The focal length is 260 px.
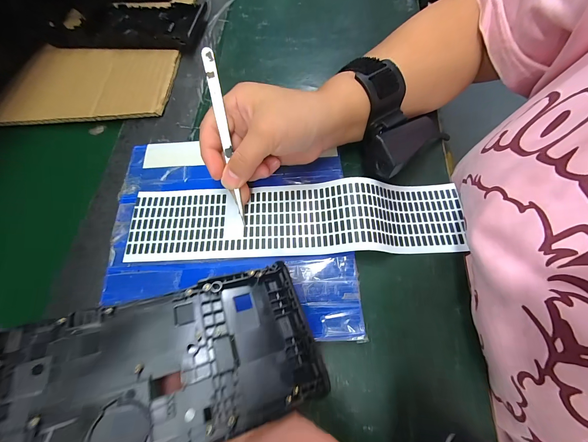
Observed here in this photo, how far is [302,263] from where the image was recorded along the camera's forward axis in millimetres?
216

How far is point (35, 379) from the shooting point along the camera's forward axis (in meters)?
0.115

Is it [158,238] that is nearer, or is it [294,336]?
[294,336]

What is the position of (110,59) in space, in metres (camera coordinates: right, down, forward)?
(-0.231, -0.203, 0.331)

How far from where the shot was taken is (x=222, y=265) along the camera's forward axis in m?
0.216

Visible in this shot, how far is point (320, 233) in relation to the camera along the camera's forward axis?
0.222 metres

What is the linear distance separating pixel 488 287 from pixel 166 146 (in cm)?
29.8

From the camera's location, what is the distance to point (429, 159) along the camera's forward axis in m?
0.258

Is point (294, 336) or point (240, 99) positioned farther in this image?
point (240, 99)

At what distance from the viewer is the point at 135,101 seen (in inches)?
11.34

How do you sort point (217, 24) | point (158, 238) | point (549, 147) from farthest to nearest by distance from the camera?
point (217, 24)
point (158, 238)
point (549, 147)

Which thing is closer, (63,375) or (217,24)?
(63,375)

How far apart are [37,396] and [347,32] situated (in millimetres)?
435

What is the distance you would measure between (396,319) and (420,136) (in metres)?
0.157

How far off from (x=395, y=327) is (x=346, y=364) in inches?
1.83

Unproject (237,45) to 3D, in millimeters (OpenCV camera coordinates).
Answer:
(-72, -223, 336)

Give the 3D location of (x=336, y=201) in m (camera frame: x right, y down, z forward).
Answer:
(0.037, -0.017, 0.227)

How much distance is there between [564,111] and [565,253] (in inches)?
3.39

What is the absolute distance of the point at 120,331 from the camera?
5.21 inches

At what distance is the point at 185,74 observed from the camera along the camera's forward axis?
1.038ft

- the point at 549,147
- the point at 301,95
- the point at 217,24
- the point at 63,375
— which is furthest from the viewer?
the point at 217,24

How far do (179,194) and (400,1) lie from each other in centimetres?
40.2

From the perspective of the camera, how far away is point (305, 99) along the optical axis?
201mm
